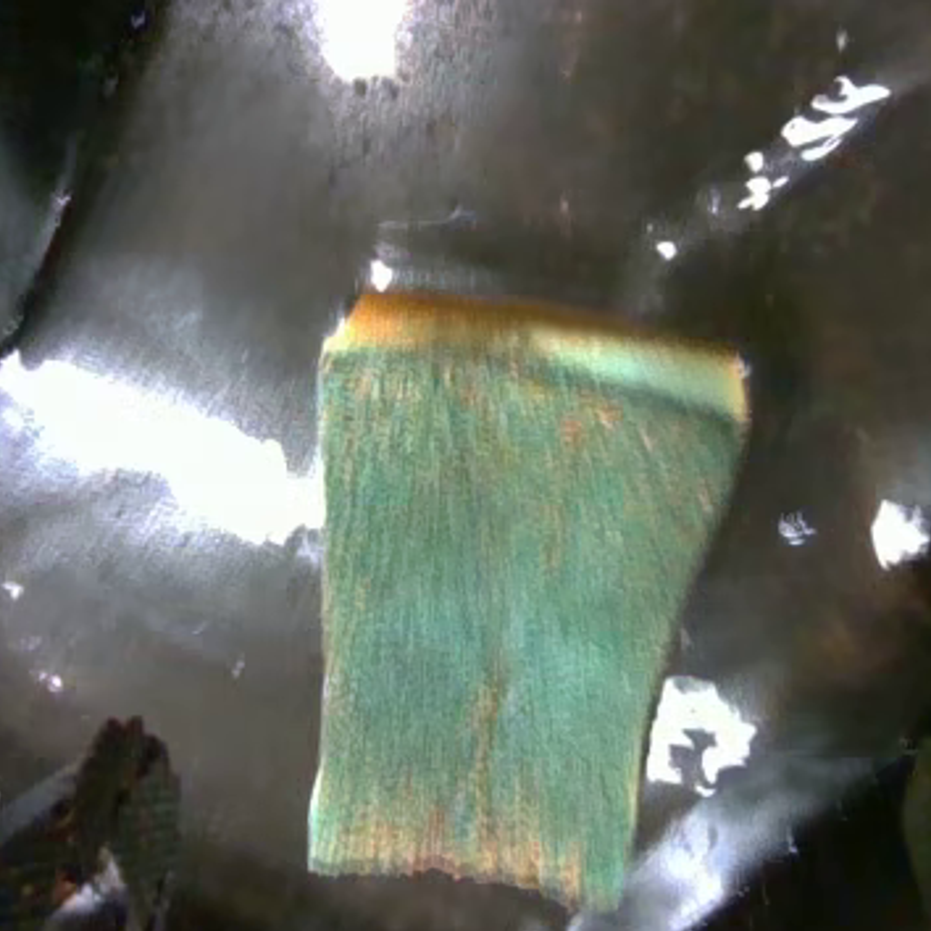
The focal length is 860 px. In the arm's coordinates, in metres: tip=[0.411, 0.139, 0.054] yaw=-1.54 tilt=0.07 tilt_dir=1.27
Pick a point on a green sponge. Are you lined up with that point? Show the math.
Green sponge: pixel (529, 443)
Going straight down, the gripper lands at: (551, 625)
Error right in the image ~ -0.003 m
Error up in the image ~ 0.028 m
Image right, in the arm's axes = (cos(yaw), sin(yaw)) = (cos(-1.54), sin(-1.54)) = (0.031, -1.000)
Image up, in the arm's axes = (-sin(yaw), cos(yaw)) = (1.000, 0.031)
Move = error right * image right + error up * image up = -0.003 * (0.031, -1.000) + 0.028 * (1.000, 0.031) = (0.028, 0.004) m
Goal = tip + move = (0.411, 0.139) + (0.028, 0.004) = (0.439, 0.143) m
Length of the move = sqrt(0.028**2 + 0.004**2) = 0.028 m
Lined up (within 0.02 m)? 0.028 >= 0.02, so no
